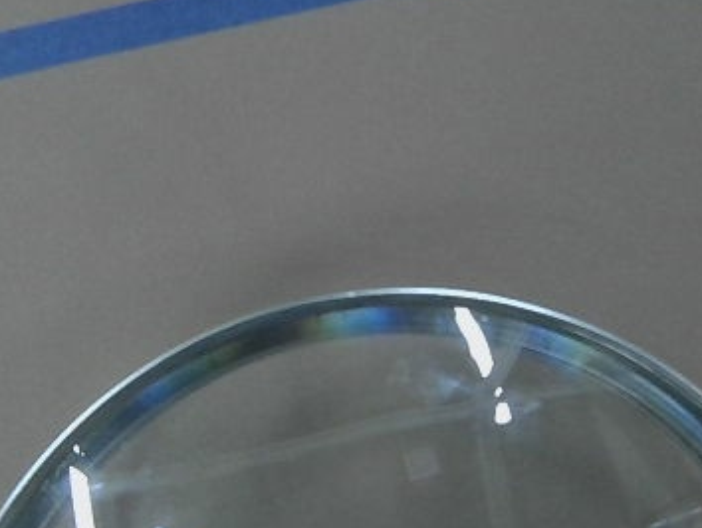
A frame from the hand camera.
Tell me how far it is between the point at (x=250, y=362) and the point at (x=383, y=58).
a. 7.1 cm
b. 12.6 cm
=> a
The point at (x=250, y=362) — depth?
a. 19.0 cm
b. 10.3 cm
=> a
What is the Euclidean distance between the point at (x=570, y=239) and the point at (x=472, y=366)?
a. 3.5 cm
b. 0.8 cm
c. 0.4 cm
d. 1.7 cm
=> a
